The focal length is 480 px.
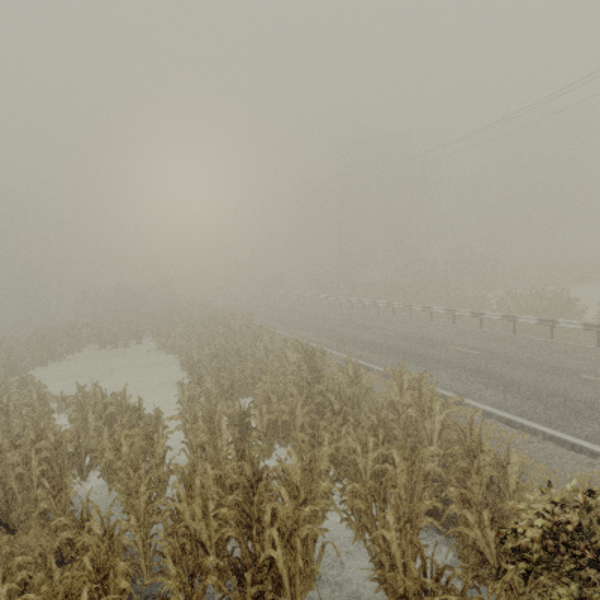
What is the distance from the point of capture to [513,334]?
21.9 metres

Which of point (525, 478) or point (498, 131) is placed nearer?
point (525, 478)

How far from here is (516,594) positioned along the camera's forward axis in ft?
14.4

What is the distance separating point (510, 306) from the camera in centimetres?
2409

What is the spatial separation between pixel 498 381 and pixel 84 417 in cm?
1179

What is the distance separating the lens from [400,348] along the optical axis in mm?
20617

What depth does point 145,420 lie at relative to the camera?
12079 mm

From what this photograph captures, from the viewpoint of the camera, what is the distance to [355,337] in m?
24.1

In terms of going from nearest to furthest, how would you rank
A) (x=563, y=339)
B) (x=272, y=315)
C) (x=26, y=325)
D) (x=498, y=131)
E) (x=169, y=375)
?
1. (x=563, y=339)
2. (x=169, y=375)
3. (x=272, y=315)
4. (x=26, y=325)
5. (x=498, y=131)

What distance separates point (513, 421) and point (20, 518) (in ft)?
36.2

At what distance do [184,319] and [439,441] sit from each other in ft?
89.1

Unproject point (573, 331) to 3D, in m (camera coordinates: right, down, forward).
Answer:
(11.35, 1.55, 21.64)

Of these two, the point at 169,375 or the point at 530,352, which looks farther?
the point at 169,375

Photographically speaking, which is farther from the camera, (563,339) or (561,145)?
(561,145)

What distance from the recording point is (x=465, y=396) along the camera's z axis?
13827mm

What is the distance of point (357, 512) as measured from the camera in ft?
25.2

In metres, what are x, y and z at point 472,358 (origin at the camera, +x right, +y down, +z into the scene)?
(6.02, 2.22, 17.66)

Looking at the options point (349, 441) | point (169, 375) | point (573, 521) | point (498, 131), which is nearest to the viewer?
point (573, 521)
